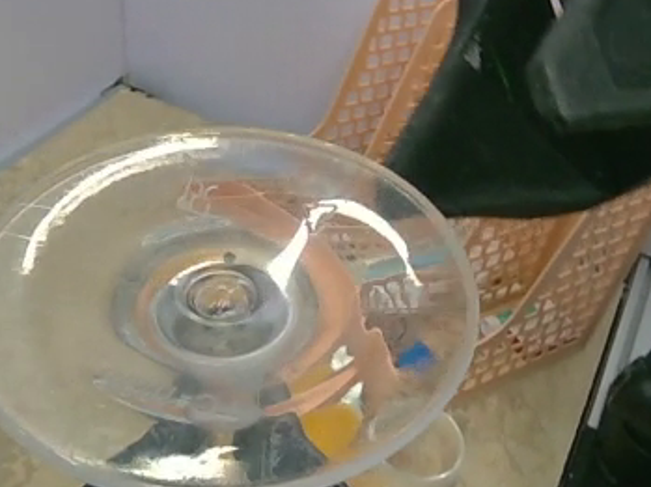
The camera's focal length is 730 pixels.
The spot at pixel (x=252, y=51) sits 942 mm from the camera.
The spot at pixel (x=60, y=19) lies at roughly 902 mm from the camera.
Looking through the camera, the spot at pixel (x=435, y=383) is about 86 mm away.
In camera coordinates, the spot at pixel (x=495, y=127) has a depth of 181 mm.
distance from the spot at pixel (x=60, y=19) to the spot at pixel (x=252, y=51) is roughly 245 mm
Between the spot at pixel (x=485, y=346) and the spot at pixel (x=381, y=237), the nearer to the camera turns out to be the spot at pixel (x=381, y=237).
